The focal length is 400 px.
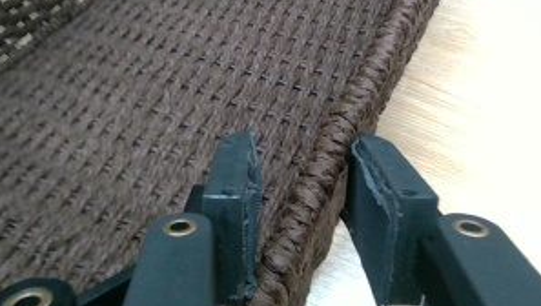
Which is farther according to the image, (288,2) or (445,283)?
(288,2)

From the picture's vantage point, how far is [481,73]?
0.879 ft

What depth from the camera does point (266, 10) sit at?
29.4 centimetres

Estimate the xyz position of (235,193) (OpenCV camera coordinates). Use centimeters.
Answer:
(-0.6, 0.8, 7.4)

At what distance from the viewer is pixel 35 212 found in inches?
8.22

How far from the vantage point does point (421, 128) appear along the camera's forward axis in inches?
9.64

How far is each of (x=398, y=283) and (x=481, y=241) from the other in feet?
0.063

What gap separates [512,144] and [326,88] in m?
0.116

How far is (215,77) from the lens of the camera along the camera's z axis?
0.841ft

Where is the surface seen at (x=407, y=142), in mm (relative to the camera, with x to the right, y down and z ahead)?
(82, -6, 240)

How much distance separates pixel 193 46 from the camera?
275 mm

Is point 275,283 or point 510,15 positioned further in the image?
point 510,15

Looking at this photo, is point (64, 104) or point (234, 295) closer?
point (234, 295)

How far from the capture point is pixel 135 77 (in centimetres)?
26.0

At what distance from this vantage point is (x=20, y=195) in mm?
215

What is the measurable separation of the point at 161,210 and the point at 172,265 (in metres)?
0.147

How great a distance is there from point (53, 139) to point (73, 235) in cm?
7.0

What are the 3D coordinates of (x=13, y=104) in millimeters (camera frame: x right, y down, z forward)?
(-166, -31, 253)

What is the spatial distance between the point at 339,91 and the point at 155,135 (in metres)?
0.113

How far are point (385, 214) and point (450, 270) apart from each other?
0.67 inches

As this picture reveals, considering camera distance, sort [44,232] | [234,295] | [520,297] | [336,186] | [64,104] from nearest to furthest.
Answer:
1. [520,297]
2. [234,295]
3. [336,186]
4. [44,232]
5. [64,104]

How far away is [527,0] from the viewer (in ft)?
1.010

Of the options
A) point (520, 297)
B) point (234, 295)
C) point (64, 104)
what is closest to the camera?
point (520, 297)
